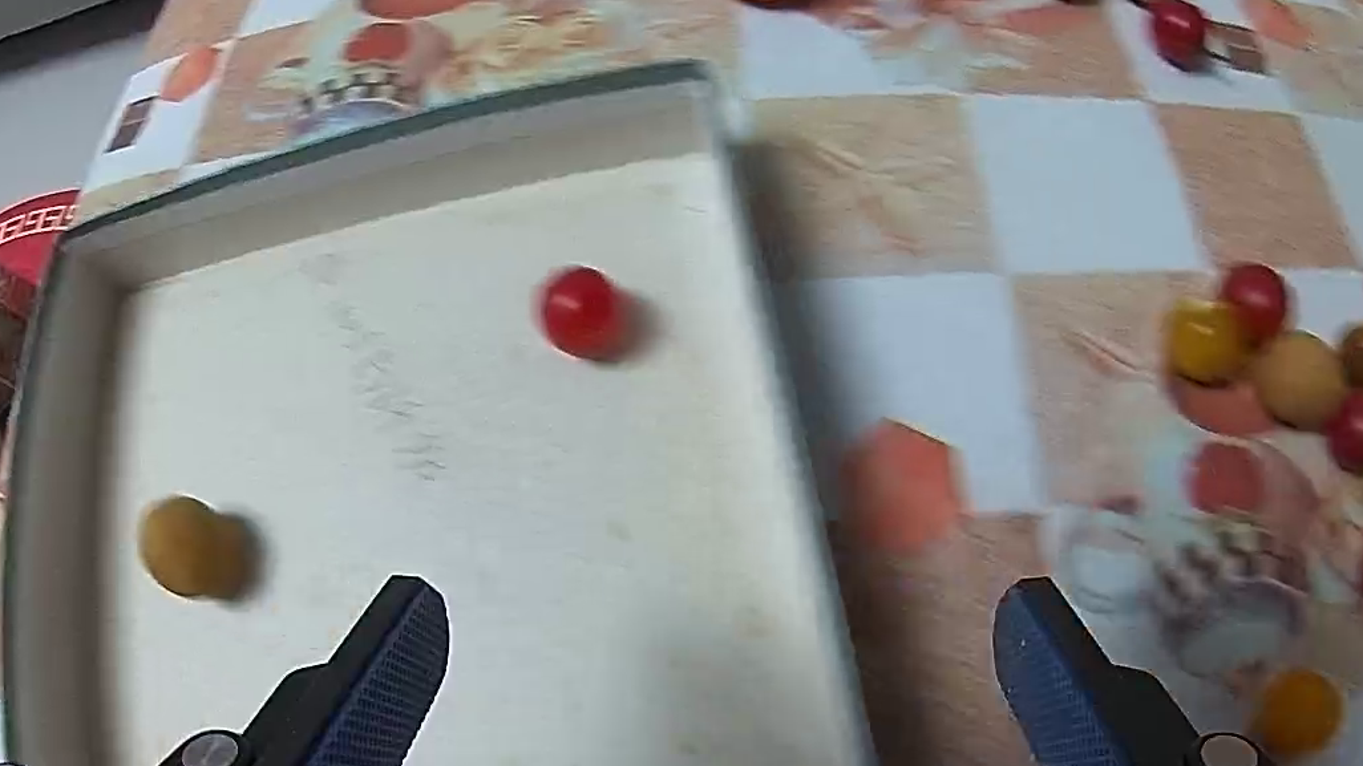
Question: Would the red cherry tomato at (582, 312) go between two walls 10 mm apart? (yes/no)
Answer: no

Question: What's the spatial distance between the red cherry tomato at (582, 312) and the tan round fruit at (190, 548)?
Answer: 114 mm

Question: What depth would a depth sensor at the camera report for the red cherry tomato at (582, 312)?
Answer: 190 mm

